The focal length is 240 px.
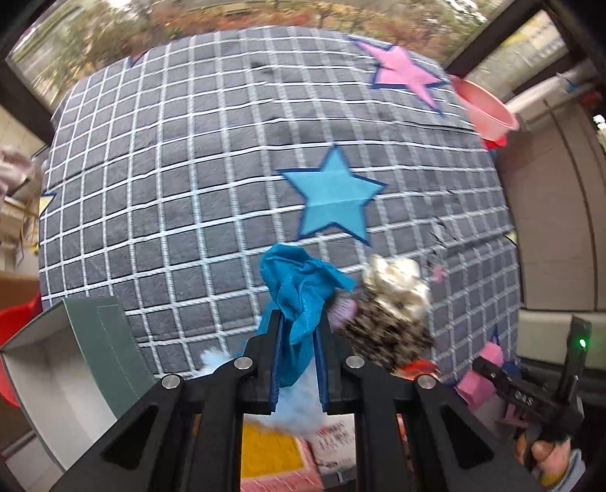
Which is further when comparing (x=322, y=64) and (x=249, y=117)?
(x=322, y=64)

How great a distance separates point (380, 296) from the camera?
0.215 meters

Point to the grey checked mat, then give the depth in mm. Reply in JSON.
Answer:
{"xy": [211, 180], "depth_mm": 246}

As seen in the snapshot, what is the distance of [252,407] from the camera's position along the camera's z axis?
2.47 inches

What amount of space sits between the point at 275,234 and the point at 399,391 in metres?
0.208

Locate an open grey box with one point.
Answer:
(72,373)

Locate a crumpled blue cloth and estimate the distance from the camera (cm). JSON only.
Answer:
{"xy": [298, 291], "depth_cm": 11.3}

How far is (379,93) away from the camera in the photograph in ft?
1.024

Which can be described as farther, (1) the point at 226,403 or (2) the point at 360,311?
(2) the point at 360,311

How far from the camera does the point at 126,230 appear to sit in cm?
21.6

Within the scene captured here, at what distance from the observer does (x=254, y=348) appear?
0.088 metres

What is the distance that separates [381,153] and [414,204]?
82 millimetres

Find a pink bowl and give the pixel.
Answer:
[484,107]

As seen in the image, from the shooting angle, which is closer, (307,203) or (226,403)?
(226,403)

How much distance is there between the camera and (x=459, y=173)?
323mm

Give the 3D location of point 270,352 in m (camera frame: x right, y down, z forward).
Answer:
(-0.013, 0.041, 0.085)

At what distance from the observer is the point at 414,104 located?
1.068 ft

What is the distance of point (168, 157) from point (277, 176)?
13.7 centimetres

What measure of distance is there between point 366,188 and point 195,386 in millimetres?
273

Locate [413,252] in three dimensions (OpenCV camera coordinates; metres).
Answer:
(0.141, 0.008, 0.280)

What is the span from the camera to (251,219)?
24.9 centimetres
